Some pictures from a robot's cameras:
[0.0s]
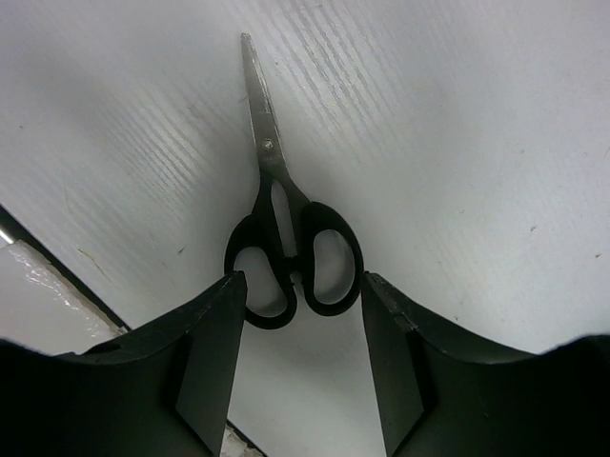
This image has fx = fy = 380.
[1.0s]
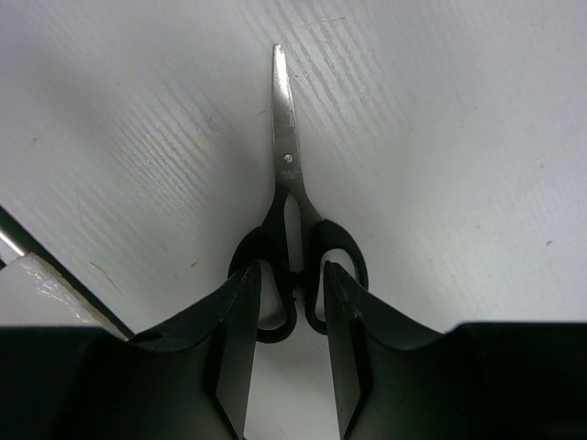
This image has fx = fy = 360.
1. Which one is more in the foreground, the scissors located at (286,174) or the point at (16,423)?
The point at (16,423) is nearer.
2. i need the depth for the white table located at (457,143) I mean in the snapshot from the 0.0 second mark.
Somewhere near 6.0 inches.
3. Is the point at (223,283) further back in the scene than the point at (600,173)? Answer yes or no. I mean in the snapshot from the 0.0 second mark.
no
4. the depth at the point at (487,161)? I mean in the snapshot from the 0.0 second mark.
Looks like 6.2 inches.
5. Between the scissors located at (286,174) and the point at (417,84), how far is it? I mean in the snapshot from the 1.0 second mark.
Roughly 2.3 inches.
